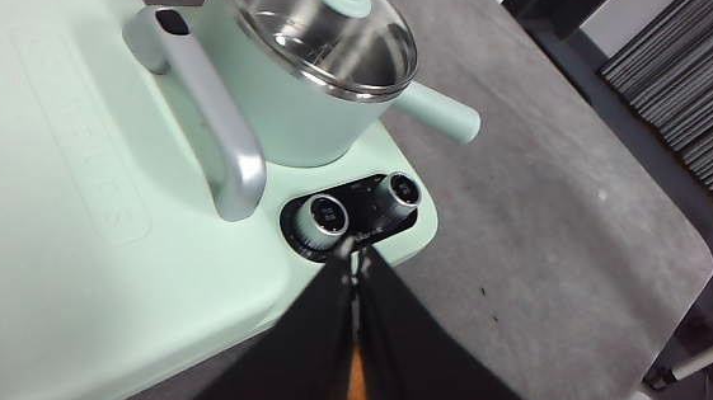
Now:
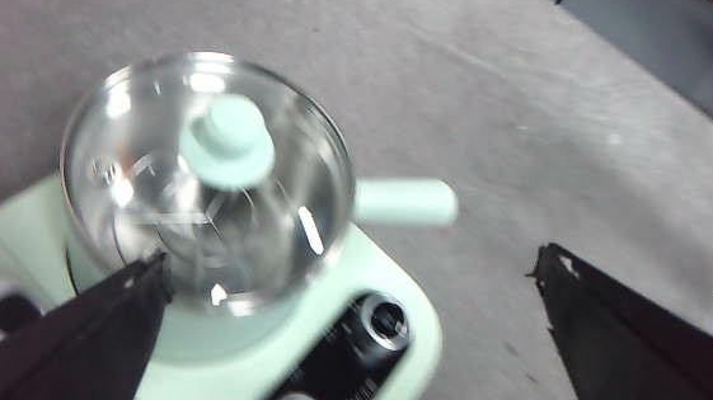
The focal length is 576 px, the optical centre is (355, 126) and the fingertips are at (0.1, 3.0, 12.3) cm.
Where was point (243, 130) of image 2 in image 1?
out of view
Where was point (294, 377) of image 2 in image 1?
[327, 191]
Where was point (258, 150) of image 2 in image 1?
out of view
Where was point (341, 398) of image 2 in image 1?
[357, 230]
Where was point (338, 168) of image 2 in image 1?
[402, 55]
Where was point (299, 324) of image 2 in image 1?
[336, 167]
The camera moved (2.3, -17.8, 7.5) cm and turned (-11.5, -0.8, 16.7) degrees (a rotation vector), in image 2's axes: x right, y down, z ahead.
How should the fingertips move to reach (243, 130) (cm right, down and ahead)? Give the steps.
Same point in image 1: out of view, so can't triangulate
Depth by eye ≈ 29.2 cm
Right of the camera = (x − centre x) × depth / focal length = (243 − 355) × 29.2 / 576 = -5.7 cm
Down from the camera = (y − centre y) × depth / focal length = (130 − 126) × 29.2 / 576 = 0.2 cm
From the fingertips = (right, down, depth) − fingertips = (-5.7, 0.2, 29.2) − (0.1, 3.0, 12.3) = (-5.8, -2.8, 16.9) cm
Between the fingers? no
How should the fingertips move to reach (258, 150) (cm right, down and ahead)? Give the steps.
Same point in image 1: out of view, so can't triangulate
Depth by eye ≈ 30.6 cm
Right of the camera = (x − centre x) × depth / focal length = (258 − 355) × 30.6 / 576 = -5.2 cm
Down from the camera = (y − centre y) × depth / focal length = (150 − 126) × 30.6 / 576 = 1.3 cm
From the fingertips = (right, down, depth) − fingertips = (-5.2, 1.3, 30.6) − (0.1, 3.0, 12.3) = (-5.3, -1.7, 18.3) cm
Between the fingers? no
